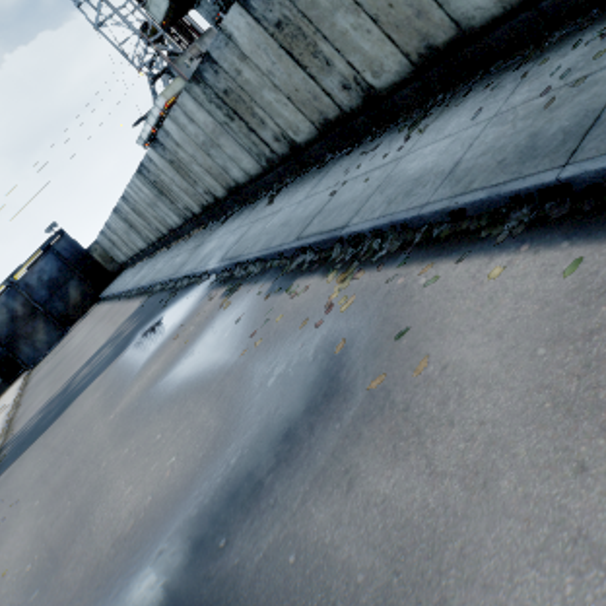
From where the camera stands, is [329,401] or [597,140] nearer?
[597,140]

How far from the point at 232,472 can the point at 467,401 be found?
2590mm

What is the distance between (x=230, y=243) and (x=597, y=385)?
40.5 feet

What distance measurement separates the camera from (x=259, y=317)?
865cm

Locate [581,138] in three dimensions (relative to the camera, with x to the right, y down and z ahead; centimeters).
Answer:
(206, -122, 444)

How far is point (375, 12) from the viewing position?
27.5 ft

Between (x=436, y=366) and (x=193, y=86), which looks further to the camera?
(x=193, y=86)

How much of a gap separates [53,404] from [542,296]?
18.6 metres

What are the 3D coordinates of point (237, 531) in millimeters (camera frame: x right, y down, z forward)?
(-468, 1587, 4800)

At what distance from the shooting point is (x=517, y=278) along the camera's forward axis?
4.22 metres

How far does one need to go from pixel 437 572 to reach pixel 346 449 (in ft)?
4.66

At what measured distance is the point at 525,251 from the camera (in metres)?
4.38

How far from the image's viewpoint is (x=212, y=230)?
2057 centimetres

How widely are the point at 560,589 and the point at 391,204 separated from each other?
16.2 ft

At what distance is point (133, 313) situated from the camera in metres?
22.2

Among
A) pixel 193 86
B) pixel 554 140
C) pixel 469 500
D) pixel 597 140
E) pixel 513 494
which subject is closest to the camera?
pixel 513 494

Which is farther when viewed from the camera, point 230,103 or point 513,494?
point 230,103

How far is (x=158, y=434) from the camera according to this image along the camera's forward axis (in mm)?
8301

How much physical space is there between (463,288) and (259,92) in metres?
9.21

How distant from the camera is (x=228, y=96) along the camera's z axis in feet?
44.8

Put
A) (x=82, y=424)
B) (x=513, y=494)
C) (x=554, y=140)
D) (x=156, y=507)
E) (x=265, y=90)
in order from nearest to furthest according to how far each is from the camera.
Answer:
(x=513, y=494) < (x=554, y=140) < (x=156, y=507) < (x=265, y=90) < (x=82, y=424)

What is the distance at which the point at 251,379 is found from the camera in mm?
7001

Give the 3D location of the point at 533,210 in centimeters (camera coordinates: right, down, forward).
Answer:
(175, -72, 466)
